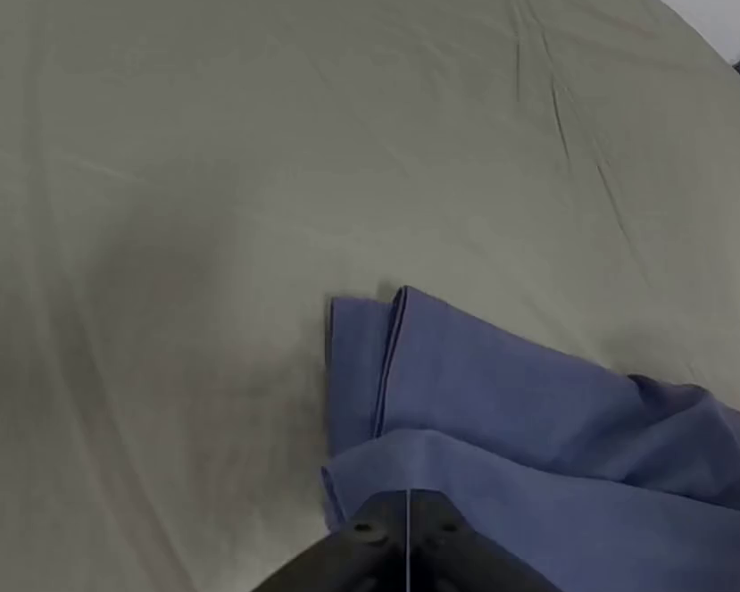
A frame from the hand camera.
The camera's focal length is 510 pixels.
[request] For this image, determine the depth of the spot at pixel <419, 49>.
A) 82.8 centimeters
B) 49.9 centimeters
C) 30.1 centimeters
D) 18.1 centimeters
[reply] C)
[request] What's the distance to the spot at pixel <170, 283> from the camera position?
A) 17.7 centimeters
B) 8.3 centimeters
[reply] A)
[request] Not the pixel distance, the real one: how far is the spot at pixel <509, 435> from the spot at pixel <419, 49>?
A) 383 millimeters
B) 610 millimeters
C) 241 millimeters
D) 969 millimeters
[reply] C)
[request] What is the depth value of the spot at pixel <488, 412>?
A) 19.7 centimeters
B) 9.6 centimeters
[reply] A)
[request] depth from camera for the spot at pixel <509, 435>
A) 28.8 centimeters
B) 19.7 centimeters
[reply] B)
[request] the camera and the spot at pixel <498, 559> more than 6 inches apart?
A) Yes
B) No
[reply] B)
